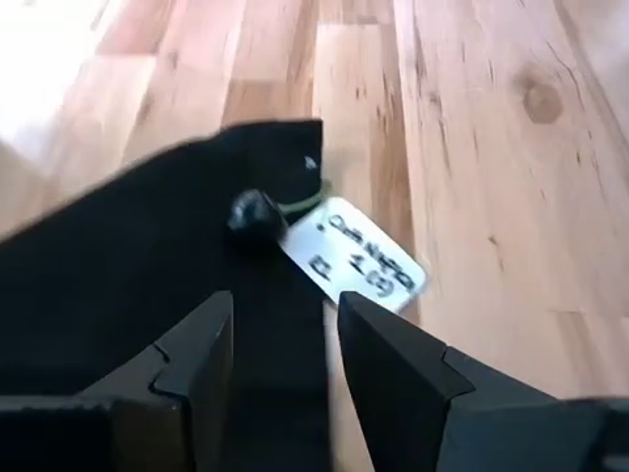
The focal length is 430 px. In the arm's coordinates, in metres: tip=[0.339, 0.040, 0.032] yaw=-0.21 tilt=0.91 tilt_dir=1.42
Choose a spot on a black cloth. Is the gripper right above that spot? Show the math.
Black cloth: at (20, 323)
Spot straight below the gripper: (293, 361)
Gap right in the image: about -0.093 m
Gap up in the image: about 0.011 m
Image right, in the arm's axes = (cos(yaw), sin(yaw)) = (cos(-0.21), sin(-0.21)) = (0.978, -0.208)
Image up, in the arm's axes = (-sin(yaw), cos(yaw)) = (0.208, 0.978)
Move = gap right * image right + gap up * image up = -0.093 * (0.978, -0.208) + 0.011 * (0.208, 0.978) = (-0.089, 0.030) m
Goal = tip + move = (0.339, 0.040) + (-0.089, 0.030) = (0.250, 0.070) m
Length of the move = sqrt((-0.089)^2 + 0.030^2) = 0.094 m
Lined up (within 0.02 m)? 0.094 >= 0.02, so no
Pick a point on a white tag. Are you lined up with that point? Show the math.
White tag: at (340, 248)
Spot straight below the gripper: (293, 361)
Gap right in the image: about 0.020 m
Gap up in the image: about 0.044 m
Image right, in the arm's axes = (cos(yaw), sin(yaw)) = (cos(-0.21), sin(-0.21)) = (0.978, -0.208)
Image up, in the arm's axes = (-sin(yaw), cos(yaw)) = (0.208, 0.978)
Move = gap right * image right + gap up * image up = 0.020 * (0.978, -0.208) + 0.044 * (0.208, 0.978) = (0.029, 0.039) m
Goal = tip + move = (0.339, 0.040) + (0.029, 0.039) = (0.368, 0.079) m
Length of the move = sqrt(0.029^2 + 0.039^2) = 0.049 m
Lined up (within 0.02 m)? 0.049 >= 0.02, so no
